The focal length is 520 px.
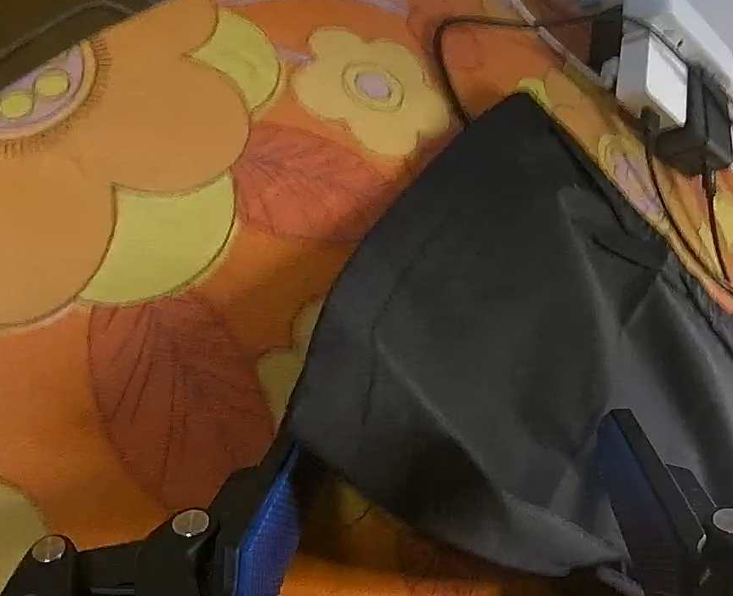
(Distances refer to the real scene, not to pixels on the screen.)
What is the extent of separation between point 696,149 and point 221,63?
259mm

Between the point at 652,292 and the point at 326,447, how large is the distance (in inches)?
6.07

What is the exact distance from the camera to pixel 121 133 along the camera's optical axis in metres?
0.13

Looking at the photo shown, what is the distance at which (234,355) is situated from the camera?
12.3 centimetres

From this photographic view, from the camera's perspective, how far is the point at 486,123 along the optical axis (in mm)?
192

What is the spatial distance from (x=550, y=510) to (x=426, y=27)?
0.669ft

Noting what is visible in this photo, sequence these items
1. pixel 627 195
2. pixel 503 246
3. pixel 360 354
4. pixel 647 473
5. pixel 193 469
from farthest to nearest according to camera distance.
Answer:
pixel 627 195 > pixel 503 246 > pixel 360 354 > pixel 193 469 > pixel 647 473

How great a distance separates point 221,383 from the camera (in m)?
0.12

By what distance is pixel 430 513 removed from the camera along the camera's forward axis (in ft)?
0.41

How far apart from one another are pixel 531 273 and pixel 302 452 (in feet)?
0.34

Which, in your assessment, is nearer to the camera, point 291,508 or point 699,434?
point 291,508

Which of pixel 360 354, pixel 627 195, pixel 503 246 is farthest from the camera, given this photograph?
pixel 627 195

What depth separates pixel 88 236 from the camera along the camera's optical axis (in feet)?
0.38

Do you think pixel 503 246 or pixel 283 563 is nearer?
pixel 283 563

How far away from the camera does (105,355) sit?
0.354ft

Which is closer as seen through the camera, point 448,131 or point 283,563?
point 283,563

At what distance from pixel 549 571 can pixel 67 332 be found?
5.37 inches

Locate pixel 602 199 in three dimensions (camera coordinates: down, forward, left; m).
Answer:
(-0.043, 0.208, -0.102)

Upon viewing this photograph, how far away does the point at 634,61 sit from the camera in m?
0.24

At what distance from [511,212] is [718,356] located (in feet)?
0.43

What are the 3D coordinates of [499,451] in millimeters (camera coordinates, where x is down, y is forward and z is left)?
(44, 141, -37)

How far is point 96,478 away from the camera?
9.7 cm

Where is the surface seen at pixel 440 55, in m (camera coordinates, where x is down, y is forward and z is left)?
(-0.105, 0.208, -0.029)
